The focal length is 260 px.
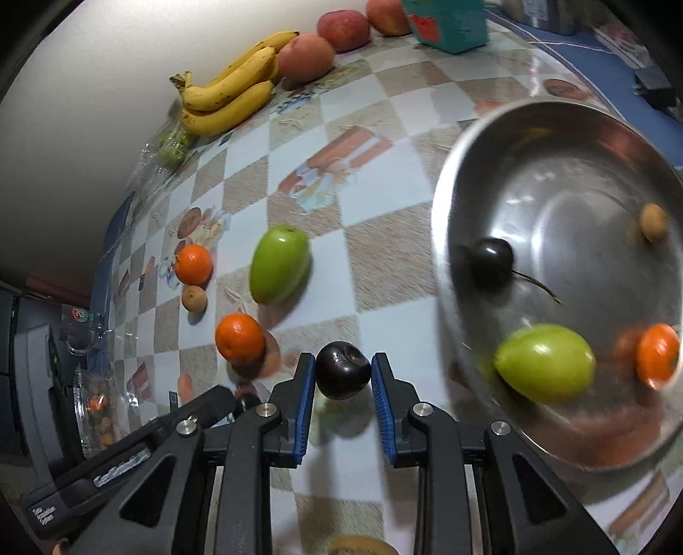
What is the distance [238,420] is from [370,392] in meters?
0.092

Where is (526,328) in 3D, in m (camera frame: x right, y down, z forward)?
(0.102, 0.019, 0.116)

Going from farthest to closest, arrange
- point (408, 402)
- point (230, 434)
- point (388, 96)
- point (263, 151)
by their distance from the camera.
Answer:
point (263, 151) > point (388, 96) > point (408, 402) > point (230, 434)

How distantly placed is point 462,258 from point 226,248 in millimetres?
203

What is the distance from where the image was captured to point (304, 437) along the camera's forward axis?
7.3 centimetres

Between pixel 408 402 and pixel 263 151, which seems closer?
pixel 408 402

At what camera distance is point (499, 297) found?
4.94 inches

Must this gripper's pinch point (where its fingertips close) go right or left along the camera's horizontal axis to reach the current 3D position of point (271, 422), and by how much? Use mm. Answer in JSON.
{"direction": "left", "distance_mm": 23}

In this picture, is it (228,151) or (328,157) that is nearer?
(328,157)

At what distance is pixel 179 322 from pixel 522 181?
1.082 ft

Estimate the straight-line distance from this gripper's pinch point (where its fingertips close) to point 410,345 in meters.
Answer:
0.042

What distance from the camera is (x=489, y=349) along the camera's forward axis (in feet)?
0.359

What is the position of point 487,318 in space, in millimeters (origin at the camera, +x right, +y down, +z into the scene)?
(78, 13, 122)

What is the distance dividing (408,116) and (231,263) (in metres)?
0.201

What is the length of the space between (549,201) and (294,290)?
0.188 metres

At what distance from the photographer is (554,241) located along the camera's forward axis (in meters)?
0.116

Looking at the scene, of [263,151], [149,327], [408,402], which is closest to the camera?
[408,402]

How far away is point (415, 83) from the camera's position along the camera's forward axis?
0.596 feet

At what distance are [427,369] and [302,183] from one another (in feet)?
0.567

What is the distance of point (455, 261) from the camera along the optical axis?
0.118 meters

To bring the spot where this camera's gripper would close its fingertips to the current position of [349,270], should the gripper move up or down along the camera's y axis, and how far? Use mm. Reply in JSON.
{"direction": "up", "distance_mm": 52}

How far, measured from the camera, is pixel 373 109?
0.634 ft

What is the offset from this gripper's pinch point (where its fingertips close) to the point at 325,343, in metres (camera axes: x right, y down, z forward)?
(-0.011, -0.004, 0.037)

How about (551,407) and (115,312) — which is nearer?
(551,407)

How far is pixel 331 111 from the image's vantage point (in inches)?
8.45

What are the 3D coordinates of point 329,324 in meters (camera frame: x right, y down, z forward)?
(-0.007, 0.020, 0.168)

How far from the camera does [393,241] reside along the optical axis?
6.35 inches
